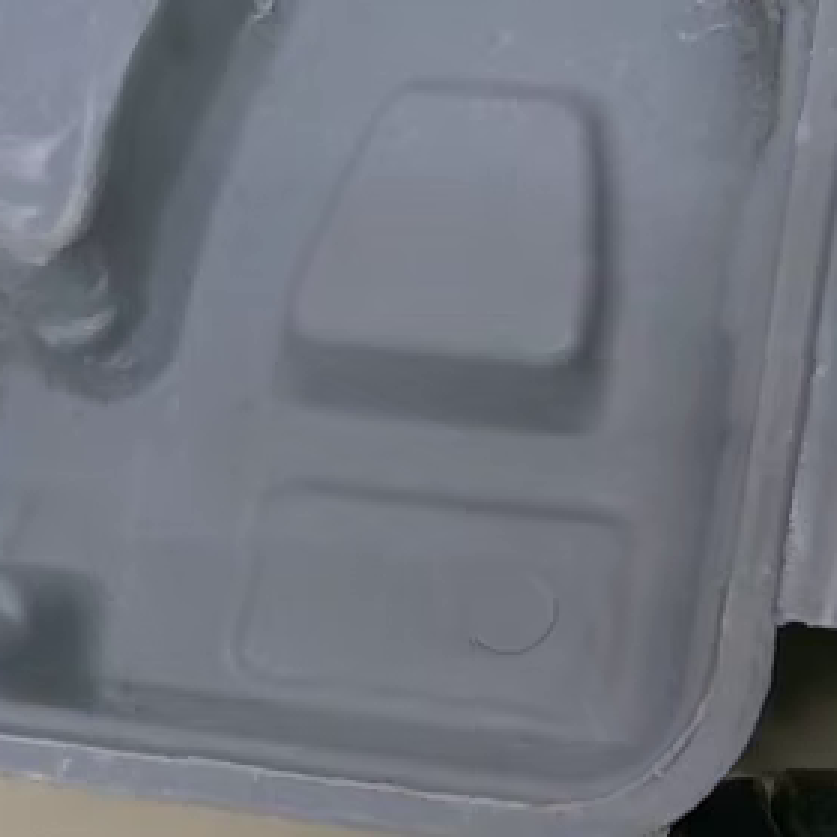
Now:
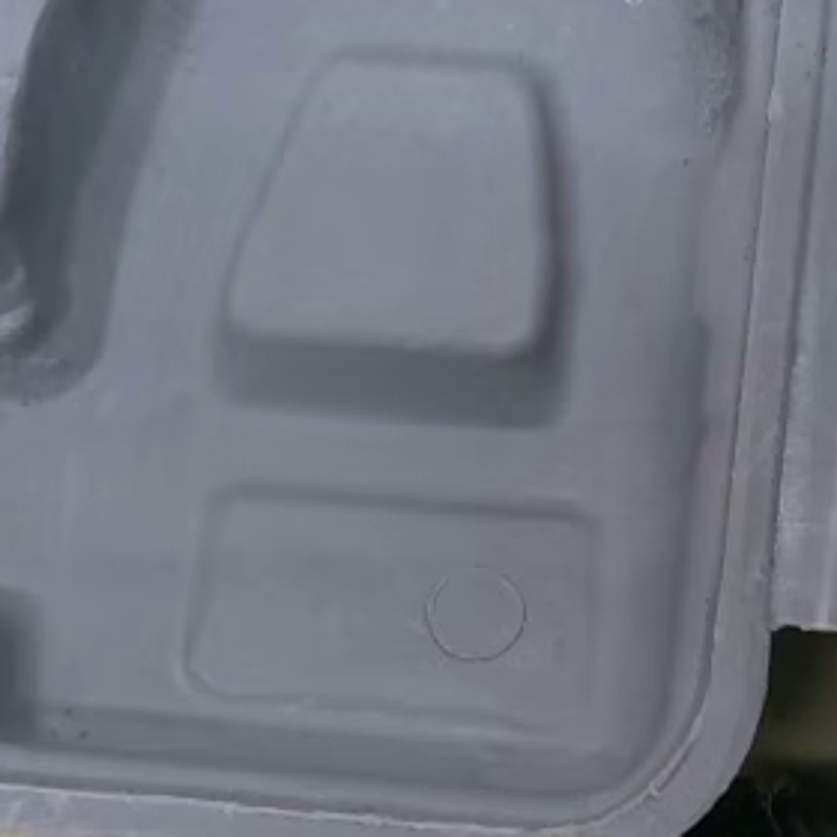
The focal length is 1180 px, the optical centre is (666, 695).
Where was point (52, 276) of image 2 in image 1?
[134, 284]
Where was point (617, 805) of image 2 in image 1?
[619, 787]
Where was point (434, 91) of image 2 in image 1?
[493, 119]
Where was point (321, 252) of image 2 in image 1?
[379, 266]
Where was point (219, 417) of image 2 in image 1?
[278, 416]
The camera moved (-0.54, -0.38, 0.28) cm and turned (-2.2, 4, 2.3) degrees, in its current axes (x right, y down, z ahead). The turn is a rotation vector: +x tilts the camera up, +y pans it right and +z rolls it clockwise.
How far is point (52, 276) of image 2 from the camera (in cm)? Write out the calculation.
Match in image 1: (134, 284)
Lens distortion: small
Corrected for the turn = (134, 284) rotated by (2.2, -4, -2.3) degrees = (5, 241)
Shift in x = 5 - 52 = -47 px
Pixels from centre = 5 - 666 = -661 px
Depth = (focal length * move right - pixels from centre * move ahead) / shift = (1180 * (-0.54) - (-661) * 0.28) / (-47) = (-637.2 - (-185.08)) / (-47) = -452.12 / (-47) = 9.6 cm
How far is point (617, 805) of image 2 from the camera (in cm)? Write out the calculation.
Match in image 1: (619, 787)
Lens distortion: small
Corrected for the turn = (619, 787) rotated by (2.2, -4, -2.3) degrees = (539, 745)
Shift in x = 539 - 617 = -78 px
Pixels from centre = 539 - 666 = -127 px
Depth = (focal length * move right - pixels from centre * move ahead) / shift = (1180 * (-0.54) - (-127) * 0.28) / (-78) = (-637.2 - (-35.56)) / (-78) = -601.64 / (-78) = 7.7 cm
